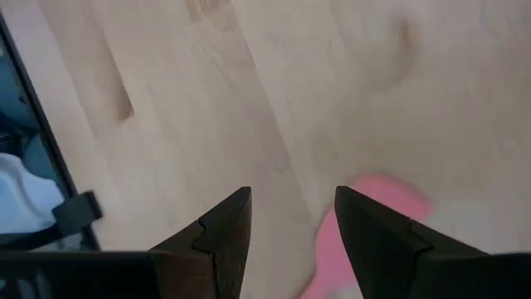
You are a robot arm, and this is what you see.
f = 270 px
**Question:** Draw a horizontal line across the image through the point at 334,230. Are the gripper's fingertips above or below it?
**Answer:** The gripper's fingertips appear above the point at 334,230 in the image.

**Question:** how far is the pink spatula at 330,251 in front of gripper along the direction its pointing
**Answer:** Still 0.026 m.

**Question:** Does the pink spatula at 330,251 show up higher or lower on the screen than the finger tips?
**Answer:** The pink spatula at 330,251 is lower in the photo.

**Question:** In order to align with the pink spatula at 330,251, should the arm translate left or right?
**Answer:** Right, that's it.

